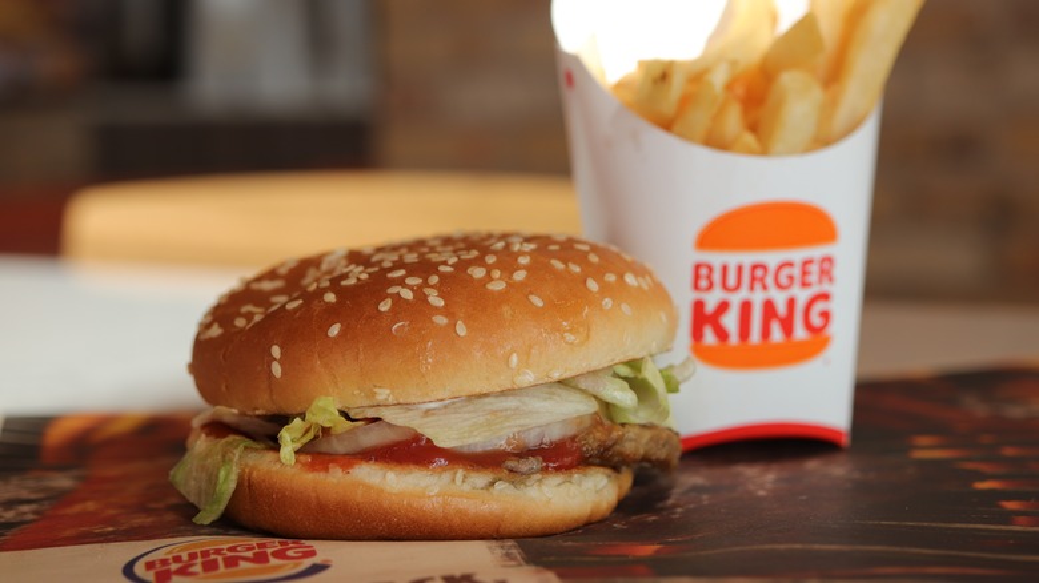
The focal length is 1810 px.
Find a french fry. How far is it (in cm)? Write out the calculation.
Location: (790, 113)
Endpoints: (777, 155), (805, 71)
Size in the image = √((805 - 777)² + (155 - 71)²) = 89 px
Real size ≈ 2.1 cm
Depth = focal length × real size / size in the image = 1810 × 2.1 / 89 = 42.7 cm
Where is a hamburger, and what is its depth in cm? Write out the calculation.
Location: (430, 389)
Endpoints: (195, 421), (686, 361)
Size in the image = √((686 - 195)² + (421 - 361)²) = 495 px
Real size ≈ 10.5 cm
Depth = focal length × real size / size in the image = 1810 × 10.5 / 495 = 38.4 cm
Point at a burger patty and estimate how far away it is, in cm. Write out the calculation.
Location: (616, 449)
Endpoints: (502, 463), (681, 442)
Size in the image = √((681 - 502)² + (463 - 442)²) = 180 px
Real size ≈ 4.0 cm
Depth = focal length × real size / size in the image = 1810 × 4.0 / 180 = 40.2 cm
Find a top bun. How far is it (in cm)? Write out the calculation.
Location: (426, 321)
Endpoints: (195, 349), (666, 293)
Size in the image = √((666 - 195)² + (349 - 293)²) = 474 px
Real size ≈ 10.1 cm
Depth = focal length × real size / size in the image = 1810 × 10.1 / 474 = 38.6 cm
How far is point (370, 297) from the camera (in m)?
0.386
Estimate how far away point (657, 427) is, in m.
0.411
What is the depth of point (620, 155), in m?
0.444
